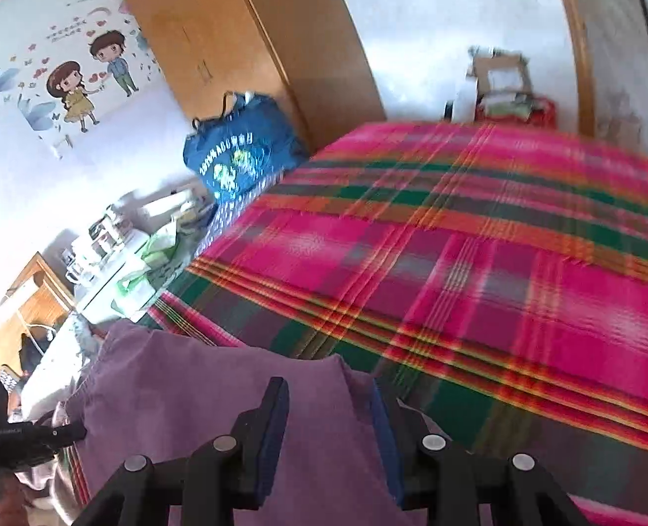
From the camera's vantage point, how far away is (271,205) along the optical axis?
412mm

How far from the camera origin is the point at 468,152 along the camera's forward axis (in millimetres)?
353

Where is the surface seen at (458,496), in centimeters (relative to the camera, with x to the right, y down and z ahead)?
(3.0, 5.0, 4.7)

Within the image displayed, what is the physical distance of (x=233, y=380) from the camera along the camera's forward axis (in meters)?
0.186

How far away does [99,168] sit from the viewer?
3.850ft

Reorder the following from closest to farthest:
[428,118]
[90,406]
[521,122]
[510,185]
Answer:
[90,406] → [510,185] → [521,122] → [428,118]

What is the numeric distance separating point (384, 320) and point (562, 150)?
0.357m

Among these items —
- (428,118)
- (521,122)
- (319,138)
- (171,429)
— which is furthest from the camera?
(428,118)

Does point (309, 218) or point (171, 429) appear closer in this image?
point (171, 429)

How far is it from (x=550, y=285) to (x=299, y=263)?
0.218 metres

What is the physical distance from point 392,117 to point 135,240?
4.303 ft

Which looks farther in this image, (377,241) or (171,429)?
(377,241)

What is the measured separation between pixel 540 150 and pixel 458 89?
2.890 feet

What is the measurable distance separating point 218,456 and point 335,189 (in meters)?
0.351

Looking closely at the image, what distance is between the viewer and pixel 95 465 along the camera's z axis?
0.522 feet

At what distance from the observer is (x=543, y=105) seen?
0.779m

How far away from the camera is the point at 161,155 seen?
1.419 m

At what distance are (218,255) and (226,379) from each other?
0.208 meters

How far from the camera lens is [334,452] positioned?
0.431 feet

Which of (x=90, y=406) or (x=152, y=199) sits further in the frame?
(x=152, y=199)

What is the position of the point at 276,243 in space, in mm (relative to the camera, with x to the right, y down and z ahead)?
(-52, -21, 331)

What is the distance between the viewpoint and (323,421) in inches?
5.72

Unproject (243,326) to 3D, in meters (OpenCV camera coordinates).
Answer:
(-0.070, 0.053, 0.252)
